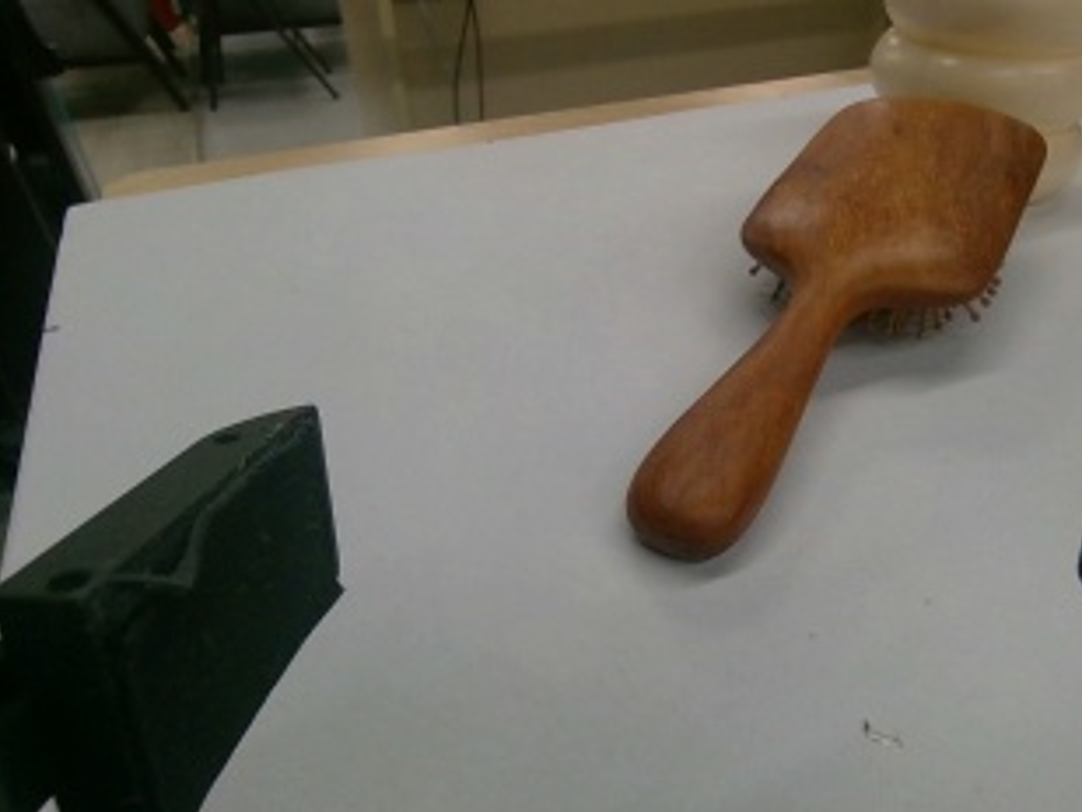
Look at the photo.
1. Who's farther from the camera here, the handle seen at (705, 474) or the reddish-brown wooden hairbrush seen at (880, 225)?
Between the reddish-brown wooden hairbrush seen at (880, 225) and the handle seen at (705, 474), the one that lies farther from the camera is the reddish-brown wooden hairbrush.
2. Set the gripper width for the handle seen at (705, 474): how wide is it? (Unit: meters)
Width-wise, the handle seen at (705, 474) comes in at 0.026 meters.
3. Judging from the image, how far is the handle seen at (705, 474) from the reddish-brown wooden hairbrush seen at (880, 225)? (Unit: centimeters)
The real-world distance between the handle seen at (705, 474) and the reddish-brown wooden hairbrush seen at (880, 225) is approximately 11.4 centimeters.
